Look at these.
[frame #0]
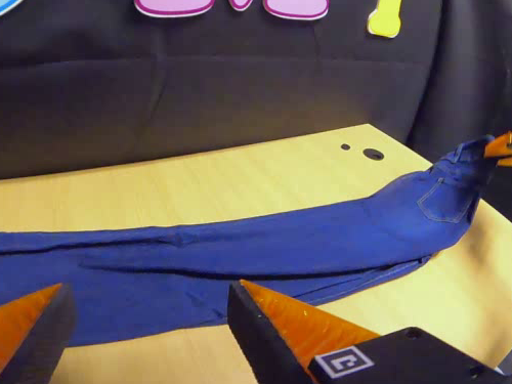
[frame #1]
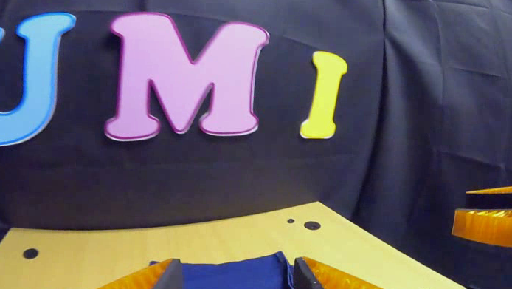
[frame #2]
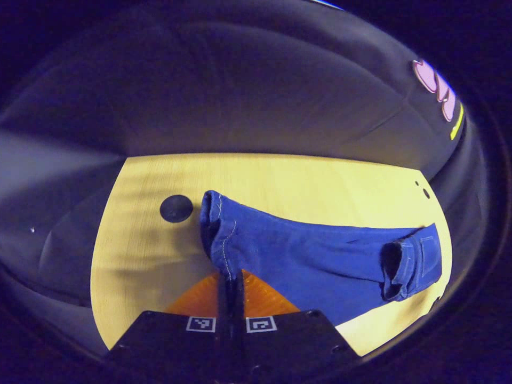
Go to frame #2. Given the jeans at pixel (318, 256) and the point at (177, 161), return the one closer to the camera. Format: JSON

{"answer": "jeans at pixel (318, 256)"}

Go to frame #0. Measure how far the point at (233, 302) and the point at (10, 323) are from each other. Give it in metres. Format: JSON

{"answer_m": 0.103}

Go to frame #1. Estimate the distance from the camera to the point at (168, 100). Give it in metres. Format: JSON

{"answer_m": 0.465}

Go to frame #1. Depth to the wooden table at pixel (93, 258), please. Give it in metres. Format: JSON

{"answer_m": 0.401}

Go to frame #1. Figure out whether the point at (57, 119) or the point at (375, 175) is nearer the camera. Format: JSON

{"answer": "point at (57, 119)"}

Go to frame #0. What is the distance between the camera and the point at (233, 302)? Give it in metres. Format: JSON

{"answer_m": 0.158}

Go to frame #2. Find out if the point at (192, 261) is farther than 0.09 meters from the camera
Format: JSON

{"answer": true}

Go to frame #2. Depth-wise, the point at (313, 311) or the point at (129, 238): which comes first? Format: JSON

{"answer": "point at (313, 311)"}

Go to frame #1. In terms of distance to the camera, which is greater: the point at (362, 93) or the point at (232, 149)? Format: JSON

{"answer": "point at (362, 93)"}

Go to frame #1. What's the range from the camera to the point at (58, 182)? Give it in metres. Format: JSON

{"answer_m": 0.401}

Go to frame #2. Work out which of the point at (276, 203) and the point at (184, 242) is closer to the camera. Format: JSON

{"answer": "point at (184, 242)"}

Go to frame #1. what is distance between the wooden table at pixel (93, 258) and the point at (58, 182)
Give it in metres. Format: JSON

{"answer_m": 0.224}

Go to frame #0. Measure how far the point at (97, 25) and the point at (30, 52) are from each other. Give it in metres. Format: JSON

{"answer_m": 0.096}

